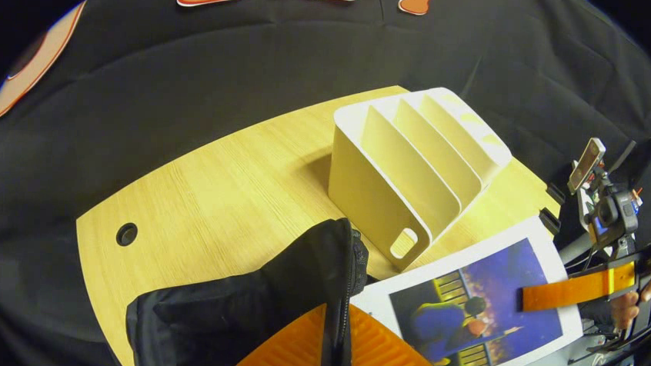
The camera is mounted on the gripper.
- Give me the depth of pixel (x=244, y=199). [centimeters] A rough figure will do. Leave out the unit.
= 47
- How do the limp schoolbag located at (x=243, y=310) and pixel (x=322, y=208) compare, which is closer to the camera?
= limp schoolbag located at (x=243, y=310)
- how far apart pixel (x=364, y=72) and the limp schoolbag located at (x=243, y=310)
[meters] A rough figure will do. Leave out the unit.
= 0.75
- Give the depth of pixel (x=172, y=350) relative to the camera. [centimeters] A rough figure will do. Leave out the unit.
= 21
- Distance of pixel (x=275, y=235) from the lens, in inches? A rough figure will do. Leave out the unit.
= 16
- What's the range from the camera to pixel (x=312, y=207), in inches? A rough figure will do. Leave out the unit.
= 18
